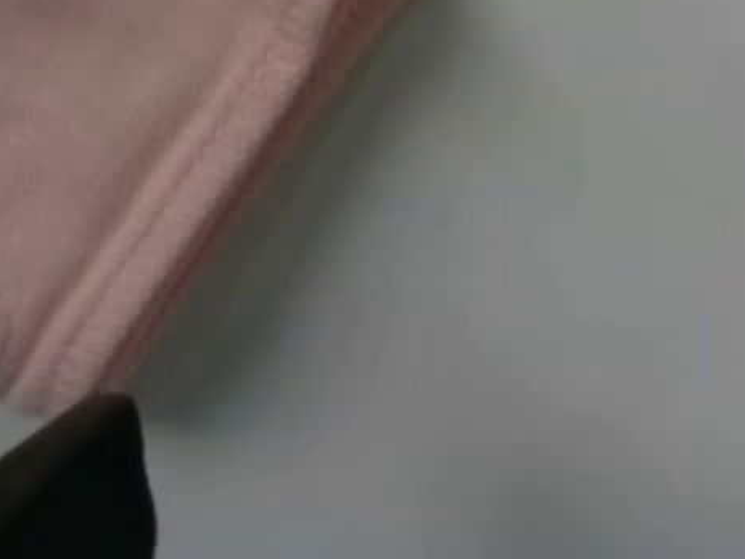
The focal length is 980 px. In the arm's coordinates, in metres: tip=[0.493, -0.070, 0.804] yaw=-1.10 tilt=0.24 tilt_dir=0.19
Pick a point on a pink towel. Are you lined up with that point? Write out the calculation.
Pink towel: pixel (166, 28)
Spot straight below the gripper: (465, 272)
Error right in the picture ≈ -0.049 m
Error up in the picture ≈ 0.046 m
Picture right, in the arm's axes = (cos(yaw), sin(yaw)) = (cos(-1.10), sin(-1.10)) = (0.454, -0.891)
Picture up, in the arm's axes = (-sin(yaw), cos(yaw)) = (0.891, 0.454)
Move = error right * picture right + error up * picture up = -0.049 * (0.454, -0.891) + 0.046 * (0.891, 0.454) = (0.019, 0.065) m
Target = tip + move = (0.493, -0.070) + (0.019, 0.065) = (0.512, -0.005) m
Distance to move = sqrt(0.019^2 + 0.065^2) = 0.068 m
Lined up (within 0.02 m)? 0.068 >= 0.02, so no
